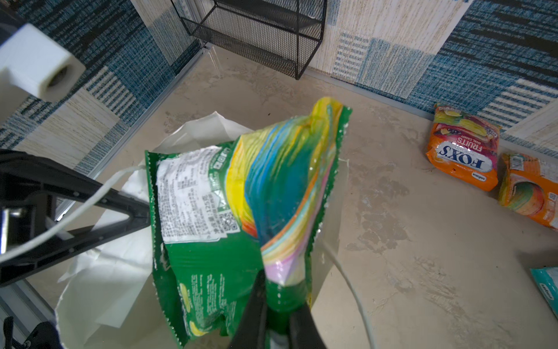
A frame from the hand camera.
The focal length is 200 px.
For the spot at x=178, y=69 and the green packet at x=205, y=271, how much farther from the camera is the first? Roughly is fine. -> The spot at x=178, y=69 is 52 cm farther back.
distance the spot at x=398, y=23 and the spot at x=353, y=265
Roughly is fine. -> Somewhere around 45 cm.
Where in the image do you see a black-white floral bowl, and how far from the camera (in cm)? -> I'd need a view that shows the black-white floral bowl, and this one doesn't.
In this picture, how far from the camera is the spot at x=397, y=96? Roughly is fine. -> It's 50 cm away.
